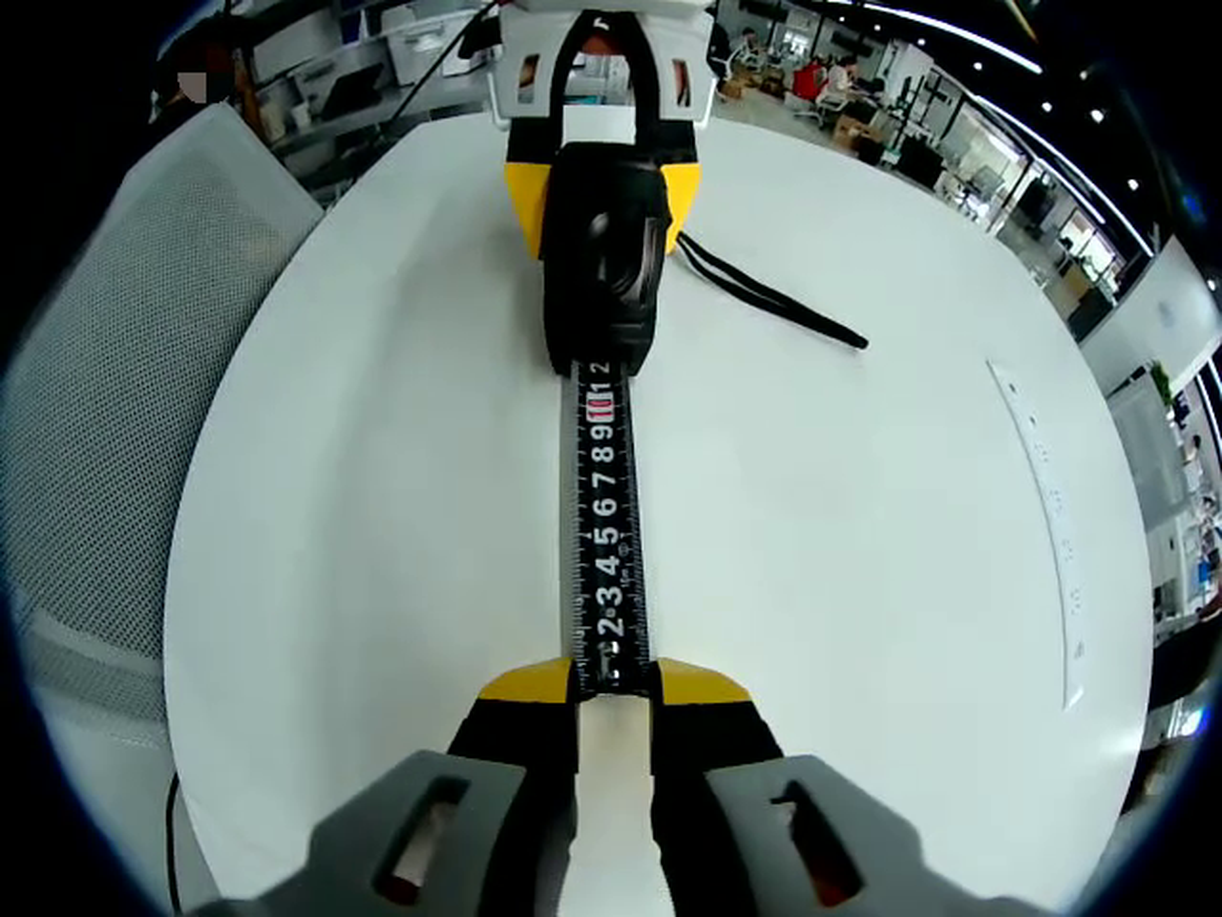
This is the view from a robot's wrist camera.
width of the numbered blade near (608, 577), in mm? 19 millimetres
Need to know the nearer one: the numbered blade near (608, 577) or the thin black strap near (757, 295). the numbered blade
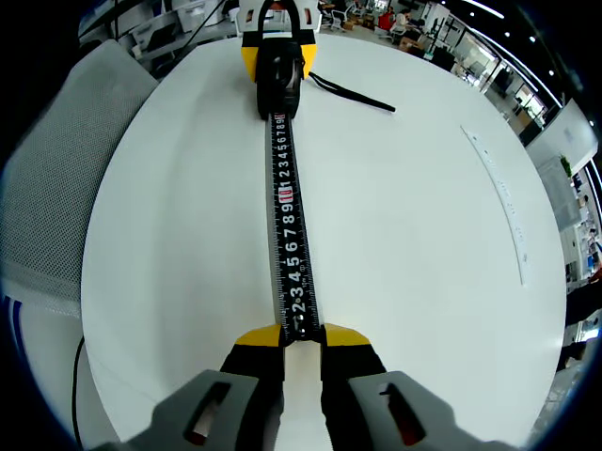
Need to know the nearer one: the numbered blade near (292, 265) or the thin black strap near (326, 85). the numbered blade
